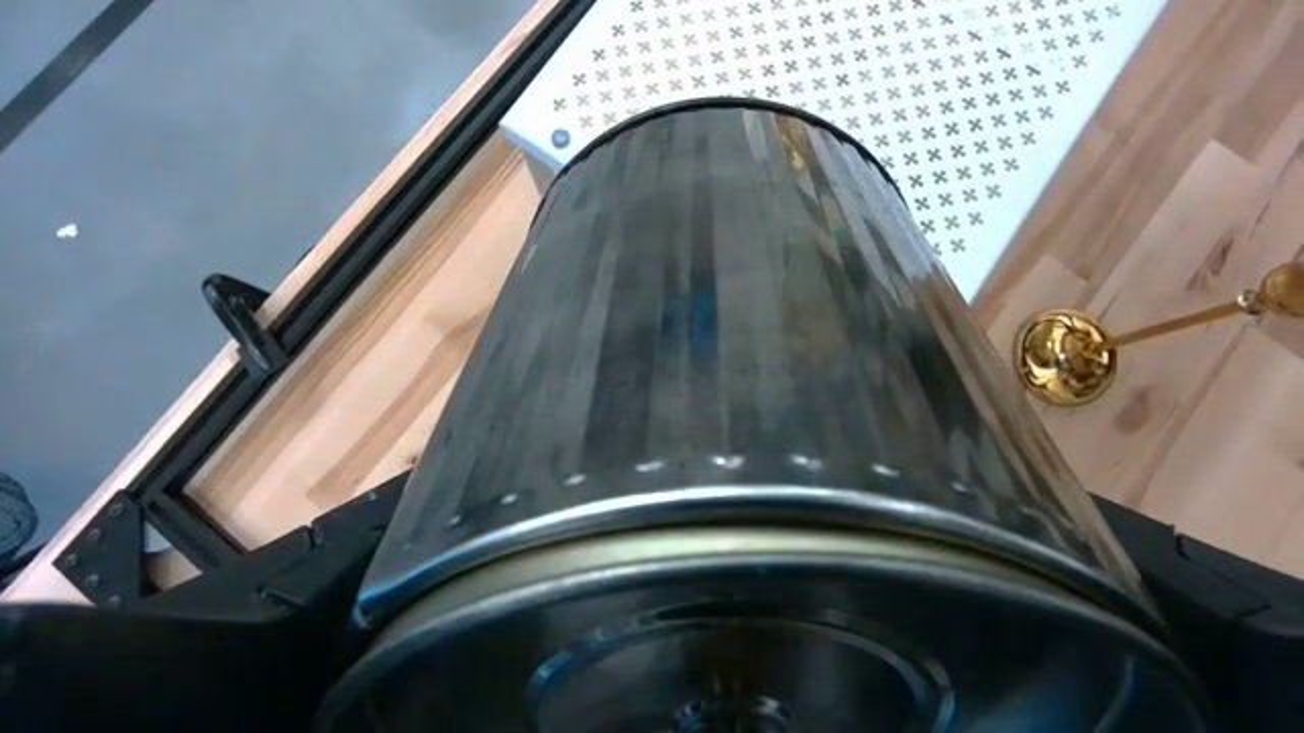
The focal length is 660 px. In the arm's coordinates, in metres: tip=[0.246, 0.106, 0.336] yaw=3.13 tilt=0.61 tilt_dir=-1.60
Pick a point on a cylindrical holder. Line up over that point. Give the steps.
Cylindrical holder: pixel (714, 367)
Going straight down, the gripper lands at: (717, 487)
Gap right in the picture ~ -0.004 m
Gap up in the picture ~ 0.007 m
Picture right, in the arm's axes = (cos(yaw), sin(yaw)) = (cos(3.13), sin(3.13)) = (-1.000, 0.012)
Picture up, in the arm's axes = (-sin(yaw), cos(yaw)) = (-0.012, -1.000)
Move = gap right * picture right + gap up * picture up = -0.004 * (-1.000, 0.012) + 0.007 * (-0.012, -1.000) = (0.004, -0.007) m
Target = tip + move = (0.246, 0.106) + (0.004, -0.007) = (0.250, 0.099) m
Distance to move = sqrt(0.004**2 + (-0.007)**2) = 0.008 m
Lined up already (within 0.02 m)? 0.008 < 0.02, so yes
